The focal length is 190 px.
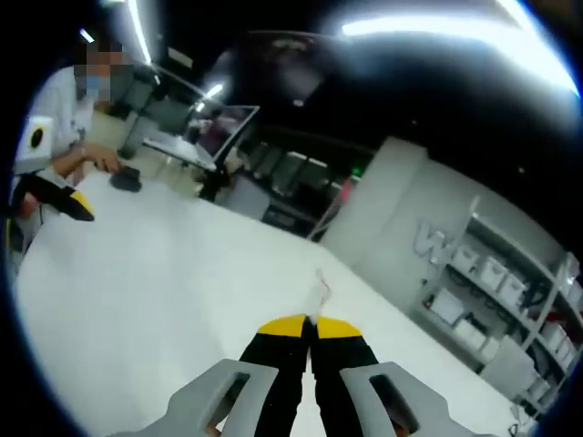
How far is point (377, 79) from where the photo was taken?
1966 mm

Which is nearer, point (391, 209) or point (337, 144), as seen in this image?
point (391, 209)

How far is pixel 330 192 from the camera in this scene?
140.00 inches

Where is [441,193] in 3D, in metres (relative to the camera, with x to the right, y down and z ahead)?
(2.130, -0.493, 2.410)

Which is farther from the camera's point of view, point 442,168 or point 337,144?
point 337,144

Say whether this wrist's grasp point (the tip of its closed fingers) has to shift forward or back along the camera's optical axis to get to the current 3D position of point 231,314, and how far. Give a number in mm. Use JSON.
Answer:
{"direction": "forward", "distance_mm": 130}

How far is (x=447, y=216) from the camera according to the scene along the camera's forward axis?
90.26 inches

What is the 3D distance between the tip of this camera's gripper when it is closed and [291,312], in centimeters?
26.7

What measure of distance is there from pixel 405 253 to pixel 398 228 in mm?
407

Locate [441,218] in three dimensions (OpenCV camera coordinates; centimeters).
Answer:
(204.7, -10.8, 234.5)

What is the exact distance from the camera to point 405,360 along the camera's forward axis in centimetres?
38.0

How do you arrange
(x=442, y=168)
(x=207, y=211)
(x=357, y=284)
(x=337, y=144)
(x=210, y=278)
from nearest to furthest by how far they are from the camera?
(x=210, y=278)
(x=207, y=211)
(x=357, y=284)
(x=442, y=168)
(x=337, y=144)

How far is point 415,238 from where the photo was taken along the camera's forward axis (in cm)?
250.7

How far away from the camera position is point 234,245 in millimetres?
486

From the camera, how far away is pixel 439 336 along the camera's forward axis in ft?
5.54

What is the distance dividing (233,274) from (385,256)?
2.71 m

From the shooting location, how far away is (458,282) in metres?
1.95

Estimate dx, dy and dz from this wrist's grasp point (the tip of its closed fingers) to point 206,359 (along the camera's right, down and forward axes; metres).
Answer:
(-0.121, 0.096, 0.031)

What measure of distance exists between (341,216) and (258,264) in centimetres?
266.9

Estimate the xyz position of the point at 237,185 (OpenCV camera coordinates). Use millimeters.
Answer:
(-954, -577, 2628)

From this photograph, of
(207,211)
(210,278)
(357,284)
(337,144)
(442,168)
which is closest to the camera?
(210,278)

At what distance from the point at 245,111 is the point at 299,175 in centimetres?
344.7

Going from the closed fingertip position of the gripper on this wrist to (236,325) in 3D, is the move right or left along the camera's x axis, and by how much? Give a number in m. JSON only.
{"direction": "left", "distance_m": 0.109}

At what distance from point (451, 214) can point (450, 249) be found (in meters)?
0.97

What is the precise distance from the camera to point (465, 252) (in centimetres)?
164.5

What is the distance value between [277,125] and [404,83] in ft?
11.83

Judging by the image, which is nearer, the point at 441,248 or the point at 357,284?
the point at 357,284
